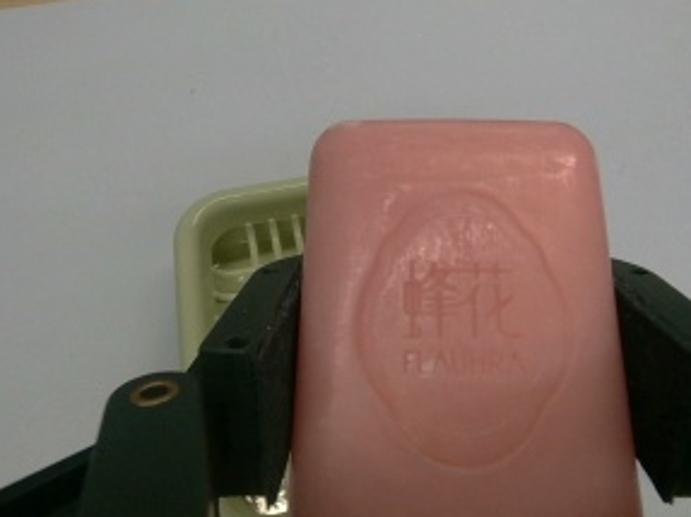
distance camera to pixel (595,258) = 7.9 centimeters
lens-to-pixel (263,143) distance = 25.0 centimeters
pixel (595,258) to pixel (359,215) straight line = 3.8 centimeters
